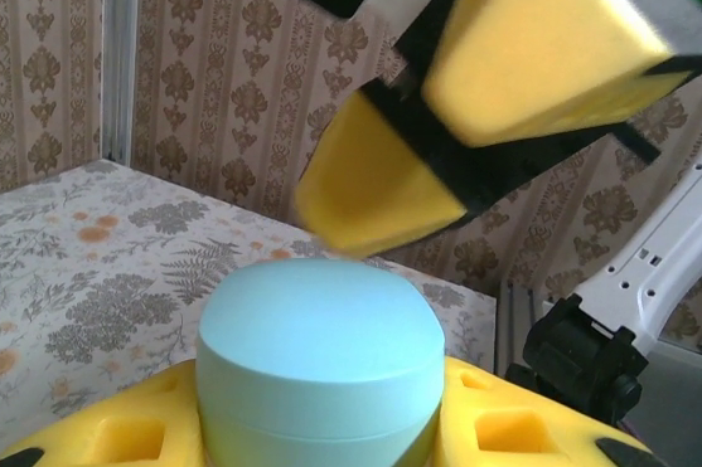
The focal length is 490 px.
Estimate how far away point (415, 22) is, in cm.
16.4
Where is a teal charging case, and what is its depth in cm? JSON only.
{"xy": [319, 368], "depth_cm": 6.2}
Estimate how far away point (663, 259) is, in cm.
38.5
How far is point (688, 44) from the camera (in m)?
0.089
